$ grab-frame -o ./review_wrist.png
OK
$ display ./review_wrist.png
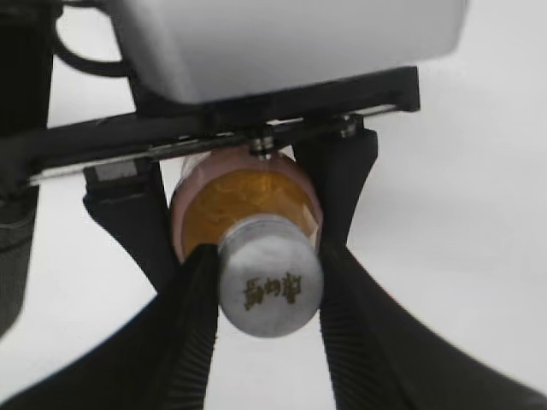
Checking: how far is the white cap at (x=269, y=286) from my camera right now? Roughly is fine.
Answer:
approx. 107 millimeters
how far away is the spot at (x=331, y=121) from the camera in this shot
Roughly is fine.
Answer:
approx. 156 millimeters
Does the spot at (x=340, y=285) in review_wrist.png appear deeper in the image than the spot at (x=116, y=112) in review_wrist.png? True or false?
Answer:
false
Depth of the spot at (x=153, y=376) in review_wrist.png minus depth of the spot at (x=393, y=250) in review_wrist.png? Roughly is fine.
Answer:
approx. -296 millimeters
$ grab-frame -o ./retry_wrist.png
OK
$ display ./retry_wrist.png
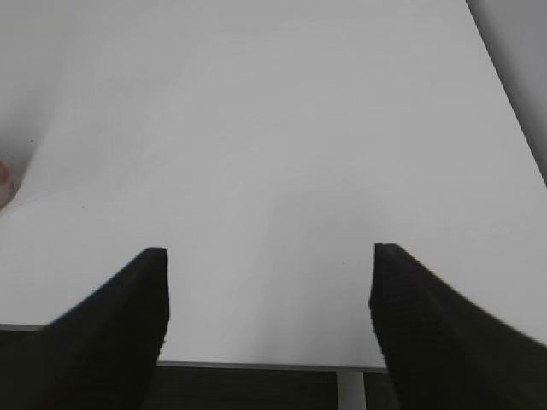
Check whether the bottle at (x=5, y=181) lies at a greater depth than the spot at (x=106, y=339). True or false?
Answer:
true
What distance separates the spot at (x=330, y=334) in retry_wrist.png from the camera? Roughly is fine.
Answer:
approx. 345 millimeters
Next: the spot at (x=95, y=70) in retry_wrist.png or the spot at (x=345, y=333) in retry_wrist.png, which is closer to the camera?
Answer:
the spot at (x=345, y=333) in retry_wrist.png
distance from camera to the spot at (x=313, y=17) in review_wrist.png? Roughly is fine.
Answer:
approx. 74 millimeters
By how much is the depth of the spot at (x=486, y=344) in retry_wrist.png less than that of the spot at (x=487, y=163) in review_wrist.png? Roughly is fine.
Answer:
289 millimeters
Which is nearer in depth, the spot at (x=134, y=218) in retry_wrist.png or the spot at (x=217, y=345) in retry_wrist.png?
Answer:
the spot at (x=217, y=345) in retry_wrist.png
